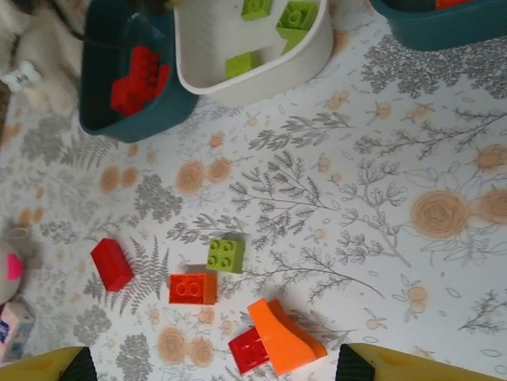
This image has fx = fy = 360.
> What's the sideways correction so the jaws line up with the small orange lego brick at pixel <189, 288> in m?
Left by 0.023 m
> Is the tool tip left of the lime green brick at pixel <226, 253>? Write 1 for yes and 0 for no.
1
> how far away is the lime green brick at pixel <226, 253> from the camera in this shot
Use m.
0.365 m
> What distance separates the small orange lego brick at pixel <189, 288> from the camera in m?
0.379 m
